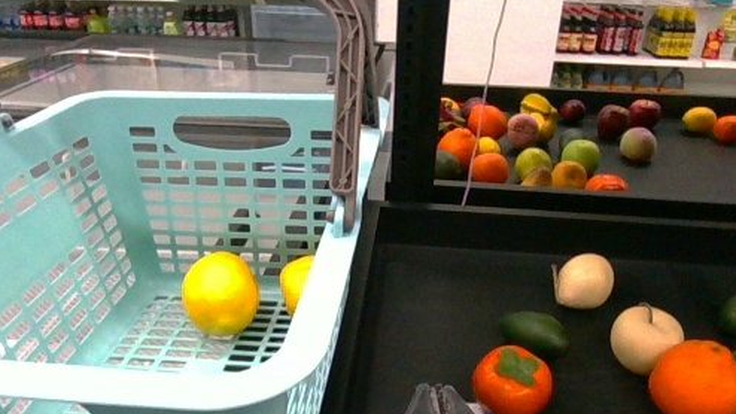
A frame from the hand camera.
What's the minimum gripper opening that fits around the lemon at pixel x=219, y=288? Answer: about 6.8 cm
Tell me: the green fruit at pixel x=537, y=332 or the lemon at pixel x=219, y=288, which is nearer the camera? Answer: the lemon
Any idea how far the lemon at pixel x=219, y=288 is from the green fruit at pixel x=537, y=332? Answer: about 40.2 cm
